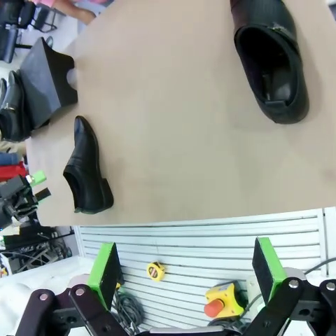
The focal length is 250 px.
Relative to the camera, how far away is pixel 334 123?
308 mm

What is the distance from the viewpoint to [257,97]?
311 mm

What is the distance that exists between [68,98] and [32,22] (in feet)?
10.50

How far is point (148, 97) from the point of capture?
0.54 metres

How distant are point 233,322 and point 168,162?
461mm

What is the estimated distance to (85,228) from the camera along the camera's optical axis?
1.03 meters

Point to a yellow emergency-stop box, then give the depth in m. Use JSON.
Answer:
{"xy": [222, 302], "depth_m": 0.539}

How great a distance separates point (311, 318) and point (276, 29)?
1.035ft

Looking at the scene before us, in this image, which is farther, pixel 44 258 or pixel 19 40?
pixel 19 40

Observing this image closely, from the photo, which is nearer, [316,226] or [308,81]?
[308,81]

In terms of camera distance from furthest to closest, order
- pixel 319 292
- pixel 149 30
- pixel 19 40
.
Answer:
pixel 19 40, pixel 149 30, pixel 319 292

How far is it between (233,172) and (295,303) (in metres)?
0.35

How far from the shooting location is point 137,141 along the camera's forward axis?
0.57 meters

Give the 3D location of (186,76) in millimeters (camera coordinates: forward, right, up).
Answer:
(467, 34, 175)

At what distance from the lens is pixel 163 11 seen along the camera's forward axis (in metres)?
0.48

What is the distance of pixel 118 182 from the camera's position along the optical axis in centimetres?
62.7

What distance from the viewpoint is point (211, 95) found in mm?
437

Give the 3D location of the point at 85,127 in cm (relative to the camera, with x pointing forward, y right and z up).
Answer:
(65.5, -22.1, 11.0)
